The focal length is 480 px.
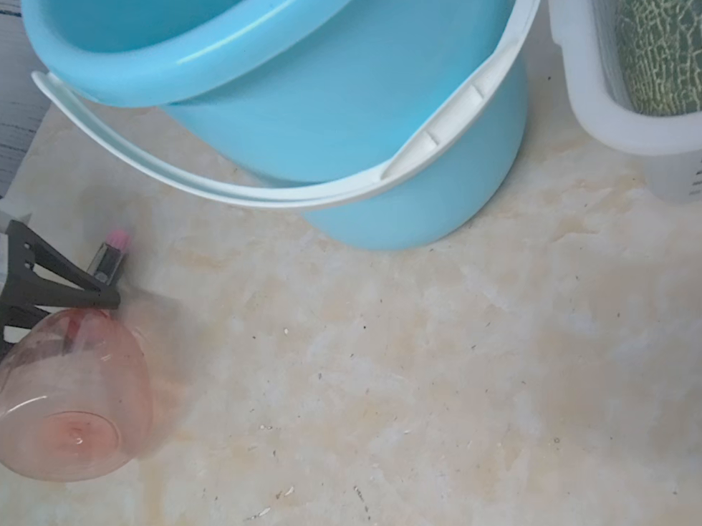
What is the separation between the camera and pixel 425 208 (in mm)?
267

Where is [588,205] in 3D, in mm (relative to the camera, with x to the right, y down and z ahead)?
(140, -32, 268)

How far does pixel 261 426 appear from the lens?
329mm

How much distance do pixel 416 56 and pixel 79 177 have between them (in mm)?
458

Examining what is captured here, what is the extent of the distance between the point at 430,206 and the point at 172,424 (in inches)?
9.57

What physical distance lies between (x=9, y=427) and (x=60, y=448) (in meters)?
0.029

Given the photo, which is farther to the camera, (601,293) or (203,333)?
(203,333)

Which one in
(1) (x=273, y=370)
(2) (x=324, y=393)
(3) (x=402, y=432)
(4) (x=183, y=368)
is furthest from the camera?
(4) (x=183, y=368)

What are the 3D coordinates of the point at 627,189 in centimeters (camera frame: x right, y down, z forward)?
(15.9, -4.0, 25.8)

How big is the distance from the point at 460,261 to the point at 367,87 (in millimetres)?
135

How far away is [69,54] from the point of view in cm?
20.6

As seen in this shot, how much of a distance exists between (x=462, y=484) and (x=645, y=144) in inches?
7.06

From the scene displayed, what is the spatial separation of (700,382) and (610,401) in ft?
0.144

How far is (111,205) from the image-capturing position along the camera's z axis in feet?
1.669

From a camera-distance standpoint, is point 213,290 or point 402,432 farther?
point 213,290

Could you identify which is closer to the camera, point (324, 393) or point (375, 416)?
point (375, 416)

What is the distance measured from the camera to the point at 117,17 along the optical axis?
275 millimetres

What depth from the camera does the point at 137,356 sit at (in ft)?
1.211

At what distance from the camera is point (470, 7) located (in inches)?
7.73

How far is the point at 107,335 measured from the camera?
36.8cm

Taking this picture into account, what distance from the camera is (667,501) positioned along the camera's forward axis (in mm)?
190

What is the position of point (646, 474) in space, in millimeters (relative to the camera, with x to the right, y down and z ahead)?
(142, 95, 199)

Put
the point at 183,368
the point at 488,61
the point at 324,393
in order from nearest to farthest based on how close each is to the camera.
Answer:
the point at 488,61 < the point at 324,393 < the point at 183,368
